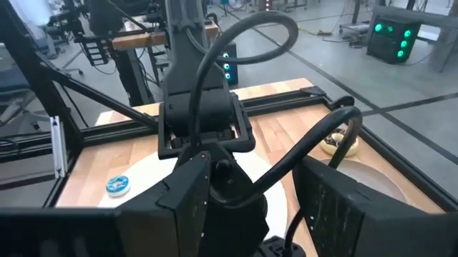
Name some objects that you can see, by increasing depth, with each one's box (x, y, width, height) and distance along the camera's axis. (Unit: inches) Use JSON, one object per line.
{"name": "white round plate", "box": [337, 159, 70, 44], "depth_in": 18.2}
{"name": "blue donut", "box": [106, 176, 24, 17], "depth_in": 19.1}
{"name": "donut with dark topping", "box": [320, 128, 38, 29], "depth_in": 20.8}
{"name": "office chair", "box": [0, 64, 49, 70], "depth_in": 92.6}
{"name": "black computer tower", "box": [367, 16, 54, 48], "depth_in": 125.0}

